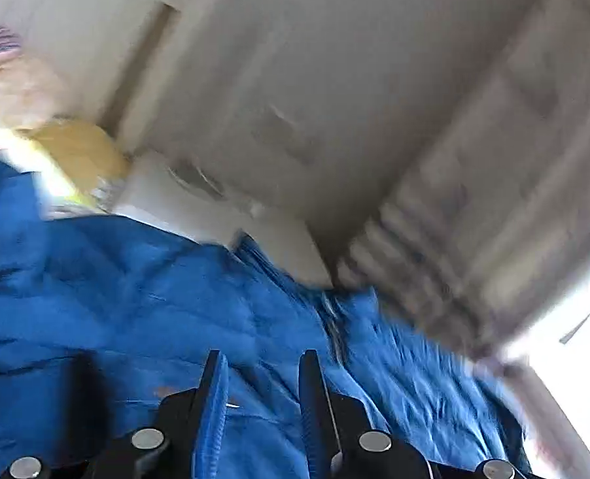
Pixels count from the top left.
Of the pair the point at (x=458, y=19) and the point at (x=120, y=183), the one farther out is the point at (x=458, y=19).
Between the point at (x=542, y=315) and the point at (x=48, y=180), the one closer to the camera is the point at (x=48, y=180).
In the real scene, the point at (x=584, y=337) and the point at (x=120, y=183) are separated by 1.30 m, point to point.
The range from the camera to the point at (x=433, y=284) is 0.94 m.
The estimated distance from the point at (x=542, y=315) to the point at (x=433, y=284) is 0.36 m.
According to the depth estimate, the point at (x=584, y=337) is 0.95 m from the camera.
